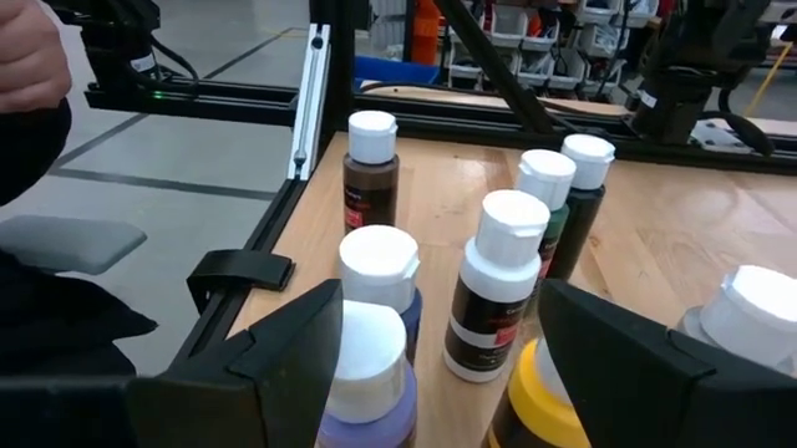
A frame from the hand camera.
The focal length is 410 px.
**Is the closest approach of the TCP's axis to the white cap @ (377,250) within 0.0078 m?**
no

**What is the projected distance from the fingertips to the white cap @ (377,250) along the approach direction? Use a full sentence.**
Moving straight along its axis, the tool tip reaches the level of the white cap @ (377,250) after 0.028 m.

